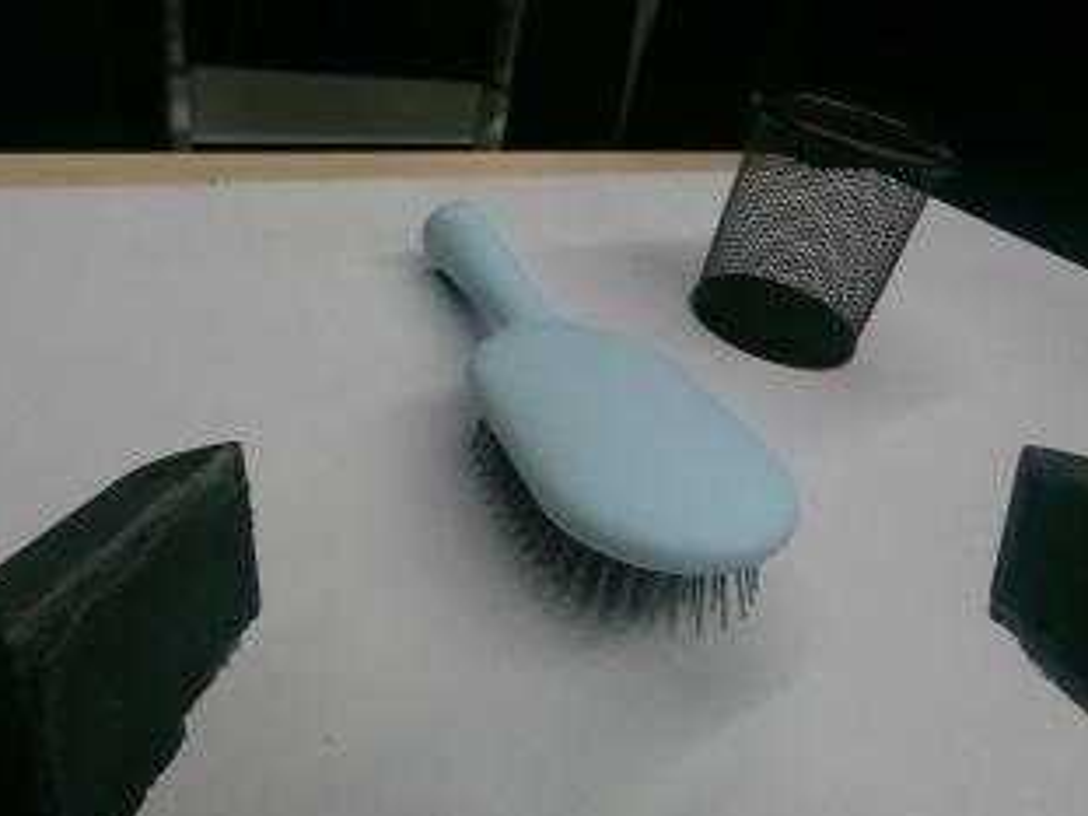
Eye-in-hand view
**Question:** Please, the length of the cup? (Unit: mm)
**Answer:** around 128 mm

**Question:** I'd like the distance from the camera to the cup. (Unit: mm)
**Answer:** 295 mm.

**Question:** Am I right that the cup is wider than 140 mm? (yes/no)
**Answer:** No

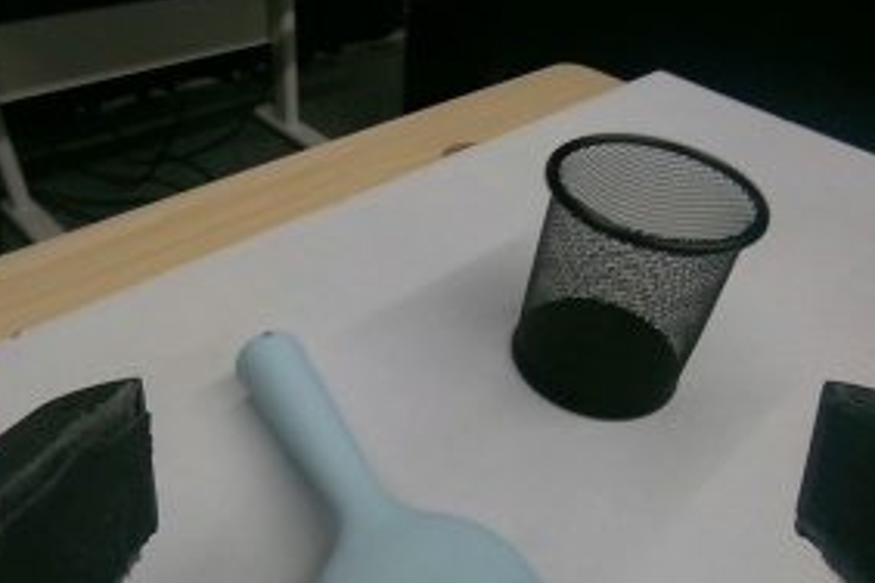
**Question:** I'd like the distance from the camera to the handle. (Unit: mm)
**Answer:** 270 mm.

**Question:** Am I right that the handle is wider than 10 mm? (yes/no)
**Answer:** Yes

